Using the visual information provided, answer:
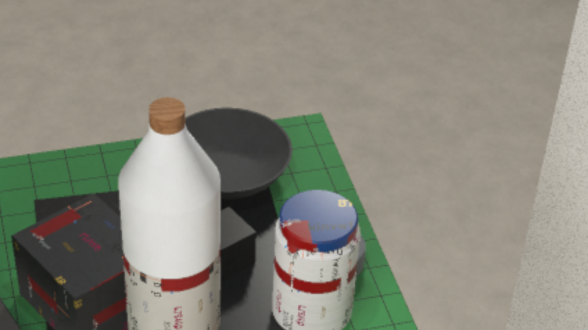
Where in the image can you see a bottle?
[171, 253]

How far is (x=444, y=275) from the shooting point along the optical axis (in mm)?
2660

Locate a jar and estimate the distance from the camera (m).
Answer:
(315, 264), 1.239 m

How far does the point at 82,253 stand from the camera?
1274mm

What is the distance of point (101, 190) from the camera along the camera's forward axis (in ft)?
4.818

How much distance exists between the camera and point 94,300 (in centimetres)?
125.0

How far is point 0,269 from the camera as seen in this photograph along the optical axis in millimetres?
1370

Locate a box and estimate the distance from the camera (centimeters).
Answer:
[75, 272], 125.4 centimeters

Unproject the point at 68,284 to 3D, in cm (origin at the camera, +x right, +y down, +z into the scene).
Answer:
(-21.3, 11.3, 124.1)

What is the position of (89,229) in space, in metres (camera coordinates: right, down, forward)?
(-0.202, 0.064, 1.299)

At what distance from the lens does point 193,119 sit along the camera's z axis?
4.959ft

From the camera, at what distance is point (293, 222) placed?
1.245 meters

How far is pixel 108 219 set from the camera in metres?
1.310
